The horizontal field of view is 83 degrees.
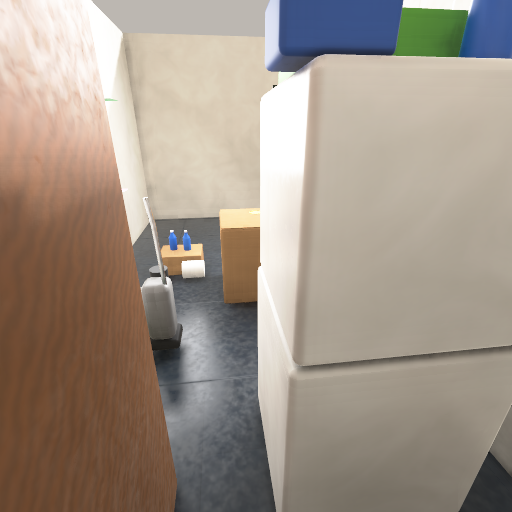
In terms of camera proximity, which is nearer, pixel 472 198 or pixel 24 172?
pixel 24 172

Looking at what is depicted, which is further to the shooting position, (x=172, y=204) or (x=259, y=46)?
(x=172, y=204)

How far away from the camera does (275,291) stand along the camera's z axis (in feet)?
3.15

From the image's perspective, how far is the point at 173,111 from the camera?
440.8cm

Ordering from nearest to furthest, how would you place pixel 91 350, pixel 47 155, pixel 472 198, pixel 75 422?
pixel 47 155 → pixel 75 422 → pixel 91 350 → pixel 472 198

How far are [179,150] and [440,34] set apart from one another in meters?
4.38

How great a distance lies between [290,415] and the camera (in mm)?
814

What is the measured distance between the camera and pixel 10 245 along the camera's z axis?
1.146 feet

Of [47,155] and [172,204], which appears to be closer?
[47,155]

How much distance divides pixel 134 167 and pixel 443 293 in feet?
14.26

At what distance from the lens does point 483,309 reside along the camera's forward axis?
0.75 m

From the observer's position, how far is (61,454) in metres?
0.43

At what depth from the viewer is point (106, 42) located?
10.964 ft

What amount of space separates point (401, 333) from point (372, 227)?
0.32 meters

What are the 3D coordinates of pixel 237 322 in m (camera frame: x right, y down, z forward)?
(-0.150, 0.538, 2.337)

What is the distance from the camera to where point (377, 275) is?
0.66 metres

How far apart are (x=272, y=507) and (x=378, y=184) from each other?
4.410 feet

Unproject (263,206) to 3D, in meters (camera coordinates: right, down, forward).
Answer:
(0.029, -0.192, 1.122)

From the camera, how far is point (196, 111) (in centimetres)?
444.7

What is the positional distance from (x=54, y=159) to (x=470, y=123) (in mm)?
739

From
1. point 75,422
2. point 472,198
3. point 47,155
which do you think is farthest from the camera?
point 472,198

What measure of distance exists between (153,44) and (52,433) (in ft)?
16.37

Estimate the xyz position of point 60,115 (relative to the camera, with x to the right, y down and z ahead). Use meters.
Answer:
(-0.323, -0.232, 0.478)
